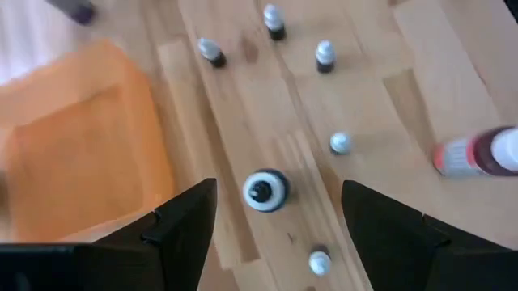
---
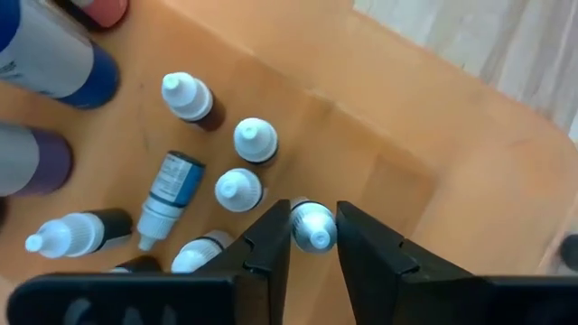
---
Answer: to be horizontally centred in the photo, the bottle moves right.
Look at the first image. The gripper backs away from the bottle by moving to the left.
